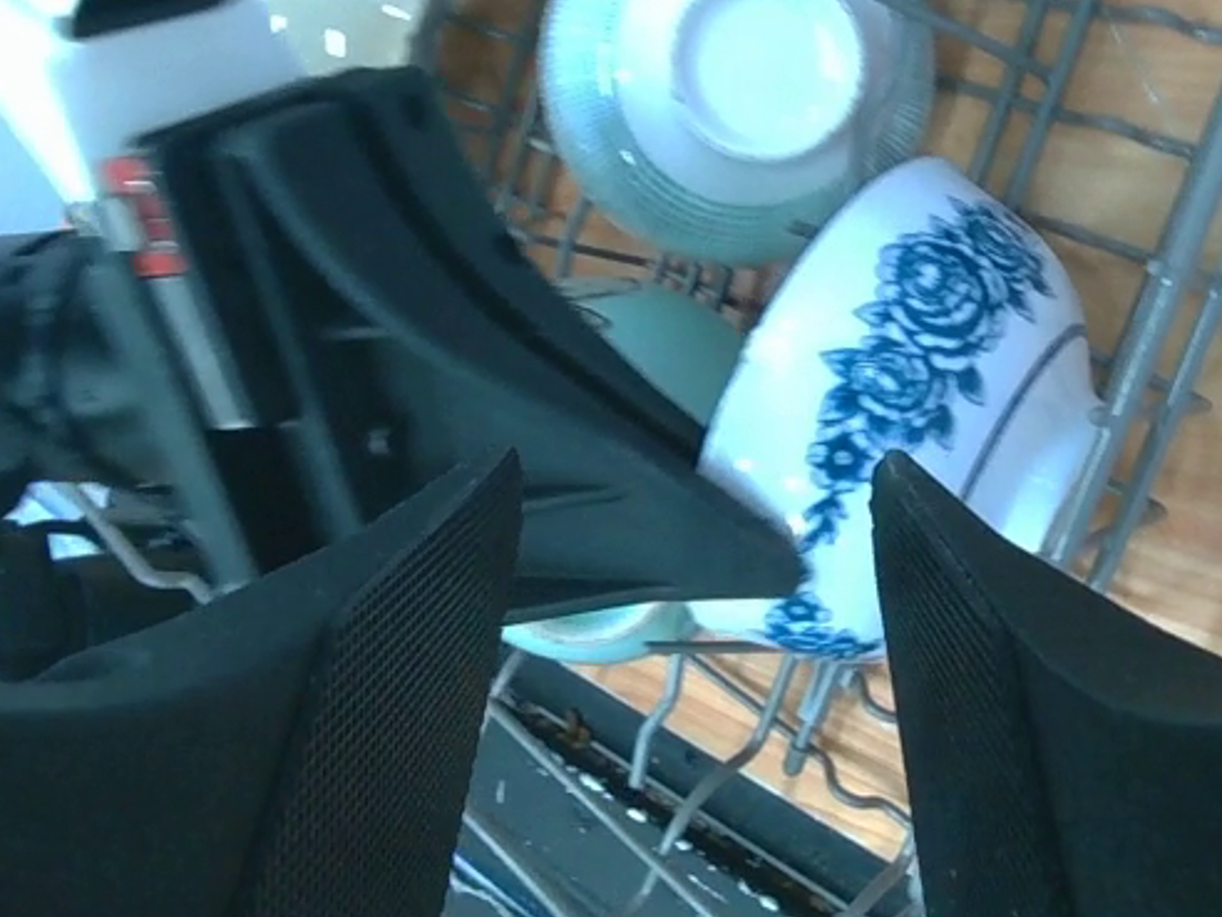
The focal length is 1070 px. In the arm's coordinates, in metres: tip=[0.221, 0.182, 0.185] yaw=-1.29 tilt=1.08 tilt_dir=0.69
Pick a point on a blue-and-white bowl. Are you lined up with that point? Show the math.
Blue-and-white bowl: at (917, 349)
Going straight down, the gripper lands at: (1094, 446)
Error right in the image: about 0.005 m (measured parallel to the ground, though from here the point appears left of the landing spot)
Error up in the image: about 0.019 m
Image right, in the arm's axes = (cos(yaw), sin(yaw)) = (cos(-1.29), sin(-1.29)) = (0.277, -0.961)
Image up, in the arm's axes = (-sin(yaw), cos(yaw)) = (0.961, 0.277)
Move = error right * image right + error up * image up = 0.005 * (0.277, -0.961) + 0.019 * (0.961, 0.277) = (0.020, 0.000) m
Target = tip + move = (0.221, 0.182) + (0.020, 0.000) = (0.241, 0.182) m
Distance to move = sqrt(0.020^2 + 0.000^2) = 0.02000 m
Lined up (within 0.02 m)? 0.02000 >= 0.02, so no
